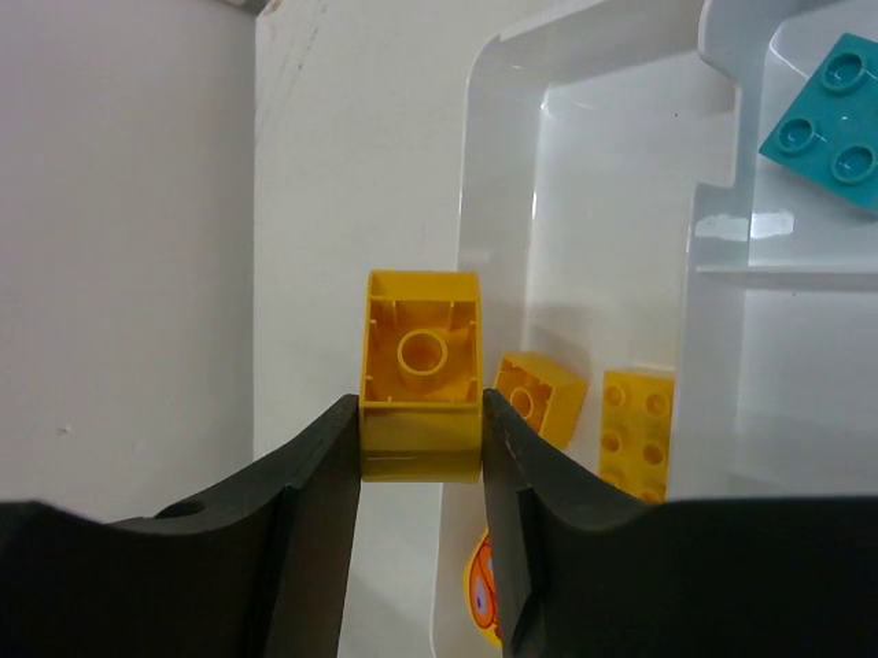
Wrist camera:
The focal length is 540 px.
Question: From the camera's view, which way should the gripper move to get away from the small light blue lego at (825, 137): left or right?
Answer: left

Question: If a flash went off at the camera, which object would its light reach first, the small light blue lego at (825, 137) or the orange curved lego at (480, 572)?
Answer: the small light blue lego

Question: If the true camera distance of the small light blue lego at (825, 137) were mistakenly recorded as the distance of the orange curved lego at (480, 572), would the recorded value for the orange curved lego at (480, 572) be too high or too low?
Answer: too low

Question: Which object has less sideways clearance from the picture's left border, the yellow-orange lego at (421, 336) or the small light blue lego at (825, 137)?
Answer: the yellow-orange lego

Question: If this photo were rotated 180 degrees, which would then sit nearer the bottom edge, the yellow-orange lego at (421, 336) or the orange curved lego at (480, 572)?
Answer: the yellow-orange lego

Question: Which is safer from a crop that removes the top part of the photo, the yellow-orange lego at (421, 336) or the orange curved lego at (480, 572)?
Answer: the orange curved lego

